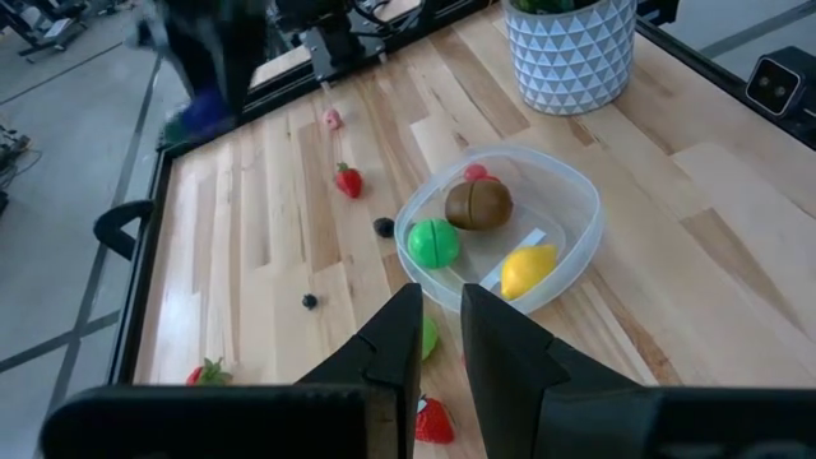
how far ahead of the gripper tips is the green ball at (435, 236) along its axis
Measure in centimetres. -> Roughly 25.4 centimeters.
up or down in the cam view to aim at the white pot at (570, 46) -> Up, in the image.
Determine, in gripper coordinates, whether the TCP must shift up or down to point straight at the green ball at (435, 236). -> Go down.
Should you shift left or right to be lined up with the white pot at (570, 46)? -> Right, judging by the image.
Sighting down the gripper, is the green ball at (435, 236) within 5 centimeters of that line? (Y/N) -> N.
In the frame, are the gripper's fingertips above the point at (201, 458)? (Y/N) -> Y.
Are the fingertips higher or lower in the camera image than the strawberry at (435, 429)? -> The fingertips are higher in the camera image.
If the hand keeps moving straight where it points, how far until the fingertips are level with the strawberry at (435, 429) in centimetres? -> The strawberry at (435, 429): 14.8 centimeters.
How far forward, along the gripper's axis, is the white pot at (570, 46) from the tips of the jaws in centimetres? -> Approx. 35.0 centimeters.
